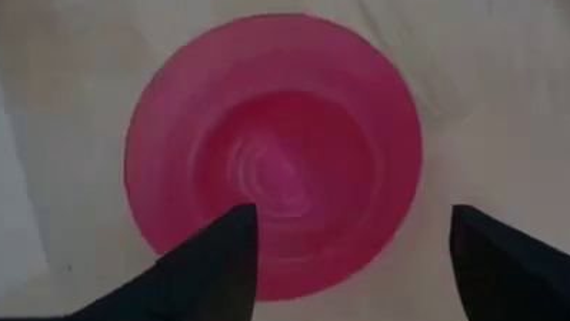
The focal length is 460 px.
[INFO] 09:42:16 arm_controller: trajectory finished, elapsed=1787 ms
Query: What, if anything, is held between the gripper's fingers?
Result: Nothing appears to be held between the gripper's fingers.
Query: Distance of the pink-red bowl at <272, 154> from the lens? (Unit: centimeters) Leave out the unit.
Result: 22.0
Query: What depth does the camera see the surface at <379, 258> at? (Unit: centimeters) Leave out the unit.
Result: 21.0
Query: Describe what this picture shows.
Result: A pink-red bowl sits on a pale surface, seen from above, with two dark gripper fingers at the bottom of the view.
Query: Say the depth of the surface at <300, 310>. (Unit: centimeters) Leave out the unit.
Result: 20.8
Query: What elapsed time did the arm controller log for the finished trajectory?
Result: 1787 ms
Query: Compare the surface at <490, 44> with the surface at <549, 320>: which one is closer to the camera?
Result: surface at <549, 320>
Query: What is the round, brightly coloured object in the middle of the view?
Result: It is a pink-red bowl with a wide rim.
